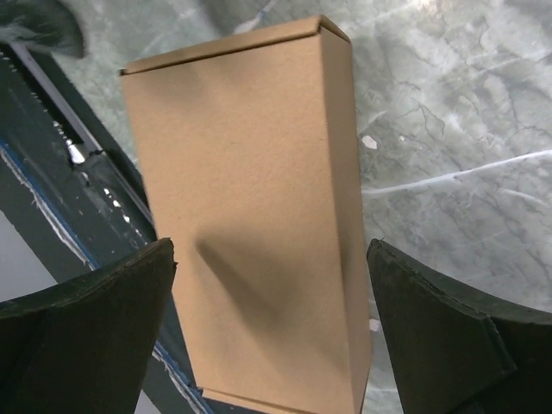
Input: left or right of the jaws: the cardboard lid
Reply in plain English.
Output: The side of the gripper that the cardboard lid is on is the right.
Input: With 0.5 inches more along my pointing direction, would I still be short of the box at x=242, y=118? Yes or no?
Output: yes
Input: Right or left: which way to slide the gripper toward the box? Reply in plain English.
Output: With respect to the fingers, the box is located on the left.
Input: Please tell me the depth of the cardboard lid as seen from the camera. Reply in plain English.
Output: The distance from the camera to the cardboard lid comes out to 4.5 inches.
